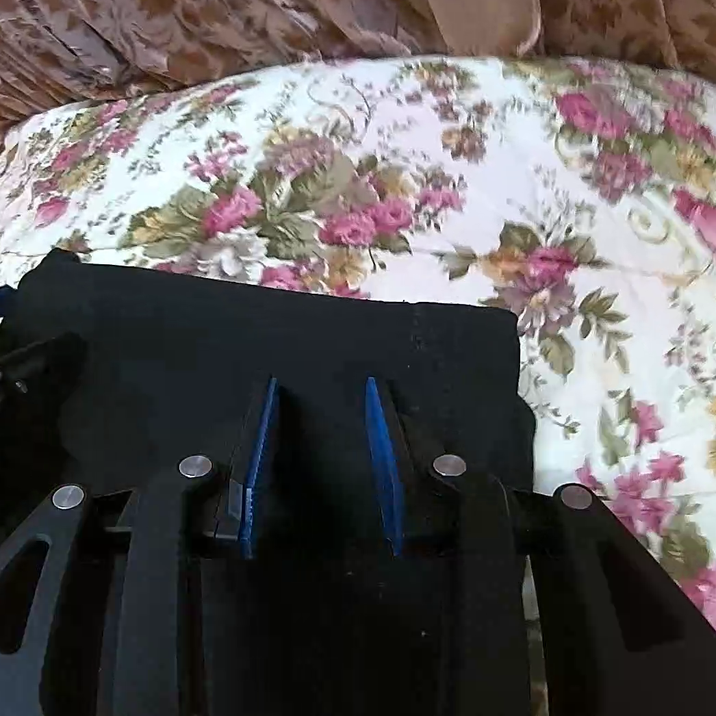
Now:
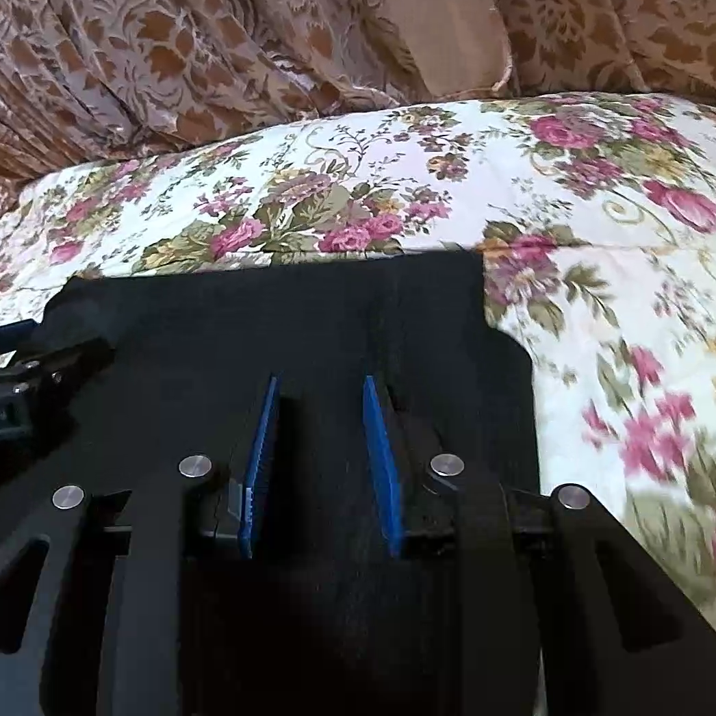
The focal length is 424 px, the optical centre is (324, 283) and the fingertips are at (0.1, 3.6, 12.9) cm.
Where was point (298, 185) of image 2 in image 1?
[297, 150]
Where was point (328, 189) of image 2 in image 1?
[331, 158]
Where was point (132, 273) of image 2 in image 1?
[118, 249]
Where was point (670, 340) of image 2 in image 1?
[675, 394]
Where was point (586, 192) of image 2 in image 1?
[612, 195]
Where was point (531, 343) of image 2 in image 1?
[537, 386]
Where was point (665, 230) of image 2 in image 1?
[688, 254]
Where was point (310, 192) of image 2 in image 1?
[311, 161]
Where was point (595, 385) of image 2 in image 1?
[594, 439]
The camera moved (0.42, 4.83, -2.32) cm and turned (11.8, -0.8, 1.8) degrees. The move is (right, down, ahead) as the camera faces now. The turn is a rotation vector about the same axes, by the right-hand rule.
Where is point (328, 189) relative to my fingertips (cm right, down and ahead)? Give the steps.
In image 1: (331, 158)
Lens distortion: small
Corrected for the turn = (331, 158) rotated by (-11.8, 0.8, -1.8) degrees = (334, 248)
Parallax in y = 248 - 189 = 59 px
Pixels from centre = 248 - 283 = -35 px
Depth = (focal length * move down - pixels from centre * move ahead) / parallax = (424 * 4.83 - (-35) * (-2.32)) / 59 = (2047.92 - 81.2) / 59 = 1966.72 / 59 = 33.3 cm
Right of the camera ≈ 0.4 cm
Down from the camera ≈ -7.6 cm
Offset = (right, down, depth) - fingertips = (0.4, -7.6, 33.3) - (0.1, 3.6, 12.9) = (0.3, -11.2, 20.4) cm
If I closed now, would that point be between the fingertips? no
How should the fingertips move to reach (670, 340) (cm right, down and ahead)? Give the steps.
In image 1: (675, 394)
Lens distortion: too large to triangulate
Depth by eye ≈ 15.2 cm
Right of the camera ≈ 16.7 cm
Down from the camera ≈ 2.8 cm
Offset = (right, down, depth) - fingertips = (16.7, 2.8, 15.2) - (0.1, 3.6, 12.9) = (16.6, -0.8, 2.3) cm
If I closed now, would that point be between the fingertips? no
